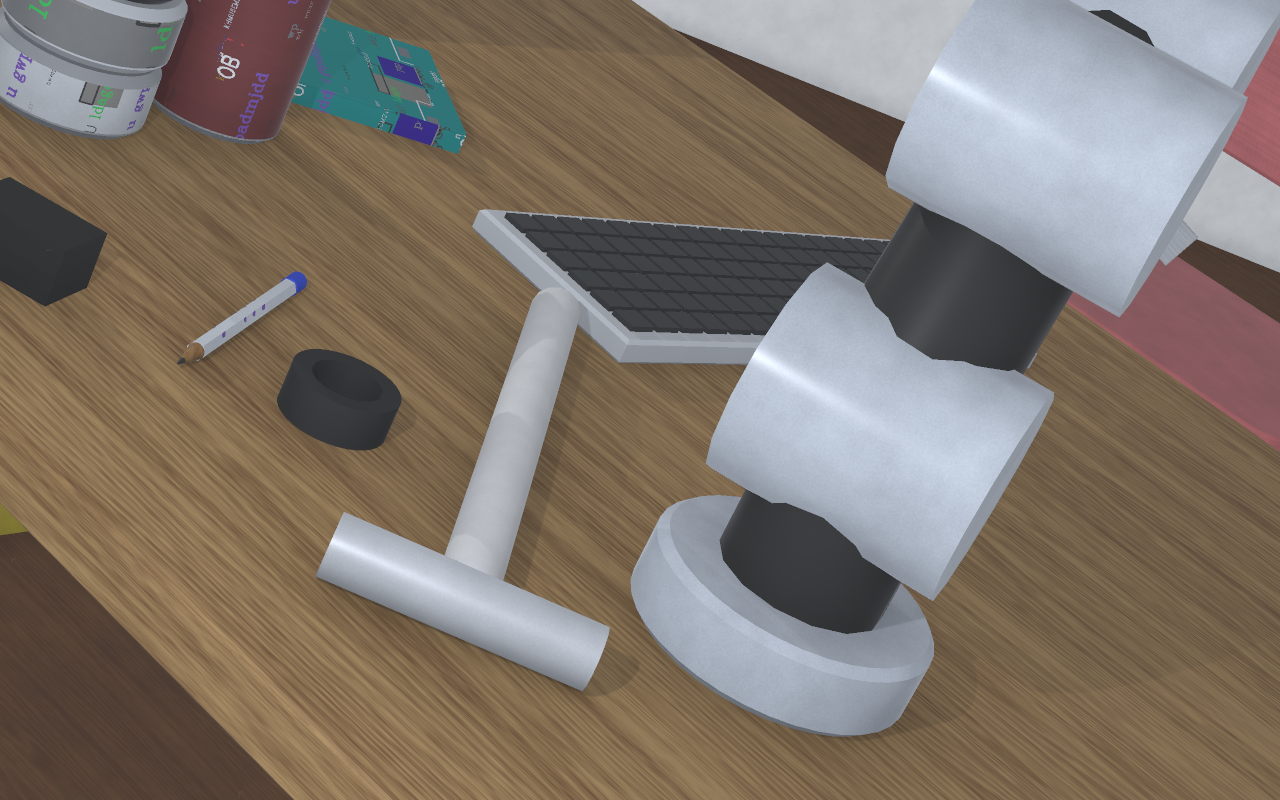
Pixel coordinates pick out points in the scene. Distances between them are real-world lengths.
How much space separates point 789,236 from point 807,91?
3.37 m

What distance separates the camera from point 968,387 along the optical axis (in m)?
0.96

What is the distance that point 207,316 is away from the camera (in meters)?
1.09

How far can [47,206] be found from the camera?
3.444 feet

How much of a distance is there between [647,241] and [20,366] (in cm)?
45.9

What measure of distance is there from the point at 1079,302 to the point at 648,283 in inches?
57.99

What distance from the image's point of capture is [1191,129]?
920mm

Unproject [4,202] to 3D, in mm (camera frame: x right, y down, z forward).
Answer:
(-266, -83, 1036)

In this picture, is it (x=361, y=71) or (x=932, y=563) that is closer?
(x=932, y=563)

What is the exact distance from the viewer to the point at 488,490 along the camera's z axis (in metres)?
1.00

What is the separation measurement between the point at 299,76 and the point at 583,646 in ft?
1.52

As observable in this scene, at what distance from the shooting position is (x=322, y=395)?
1.02 m

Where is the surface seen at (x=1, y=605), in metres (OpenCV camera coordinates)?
(-0.561, 0.181, 2.175)

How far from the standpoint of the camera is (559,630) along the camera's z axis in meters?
0.93

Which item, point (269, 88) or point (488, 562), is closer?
point (488, 562)

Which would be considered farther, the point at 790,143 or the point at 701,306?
the point at 790,143

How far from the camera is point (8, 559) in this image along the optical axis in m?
2.24
